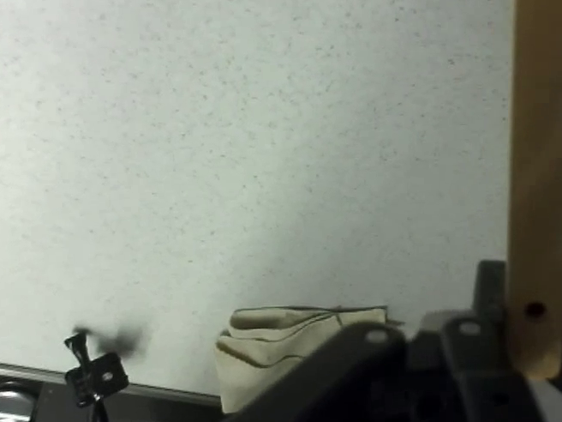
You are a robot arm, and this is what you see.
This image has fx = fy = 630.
Distance of point (279, 111) from the lens?
a: 374 millimeters
b: 243 millimeters

a

Distance of point (6, 221) from the lens?
a: 698 millimeters
b: 325 millimeters
c: 222 millimeters
d: 476 millimeters

d

Distance of point (54, 387) from the lens?
a: 160 millimeters
b: 1377 millimeters
c: 328 millimeters
d: 673 millimeters

d

Distance of point (454, 285) from the lens?
a: 503 millimeters
b: 1002 millimeters
c: 1996 millimeters
d: 3973 millimeters

a

Distance of point (182, 357) from the lens?
a: 900 millimeters
b: 629 millimeters

b

Distance of point (104, 142) from the lens?
a: 615 millimeters
b: 270 millimeters
c: 408 millimeters

c

Can you tell how far point (32, 111) is from the camera?
a: 392 millimeters
b: 813 millimeters

a

